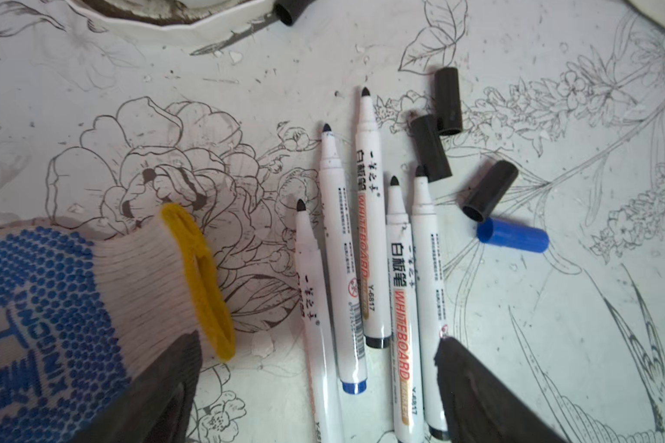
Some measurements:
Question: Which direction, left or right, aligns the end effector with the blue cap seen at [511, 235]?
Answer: right

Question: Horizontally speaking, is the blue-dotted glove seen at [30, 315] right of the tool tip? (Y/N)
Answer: N

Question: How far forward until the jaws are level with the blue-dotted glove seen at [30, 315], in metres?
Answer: 0.033 m

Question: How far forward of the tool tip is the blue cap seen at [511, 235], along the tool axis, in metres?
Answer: 0.066 m

